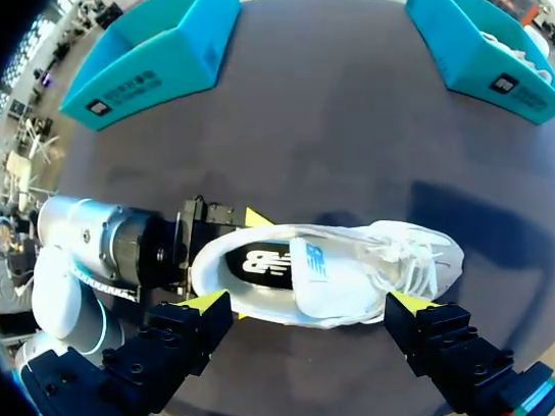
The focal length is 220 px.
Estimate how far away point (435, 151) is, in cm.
26.8
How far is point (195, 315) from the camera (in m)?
0.072
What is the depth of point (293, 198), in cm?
26.7
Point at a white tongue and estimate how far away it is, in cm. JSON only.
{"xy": [332, 287], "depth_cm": 15.0}
